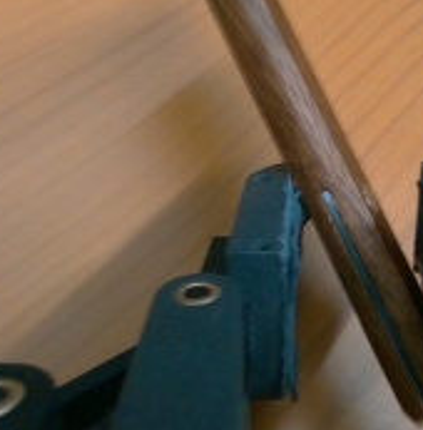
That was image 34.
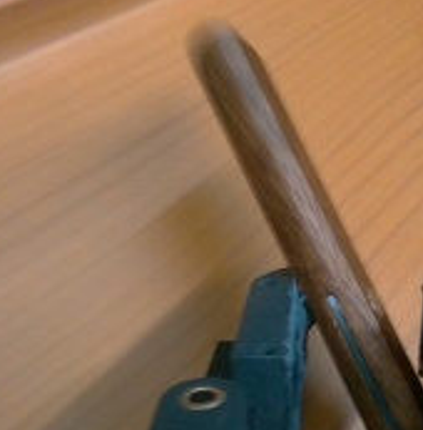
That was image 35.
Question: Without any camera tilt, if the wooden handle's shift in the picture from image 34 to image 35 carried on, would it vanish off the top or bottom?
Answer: Bottom.

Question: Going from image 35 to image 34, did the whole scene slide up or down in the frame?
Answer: Up.

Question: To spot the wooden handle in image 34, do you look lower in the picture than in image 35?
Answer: No.

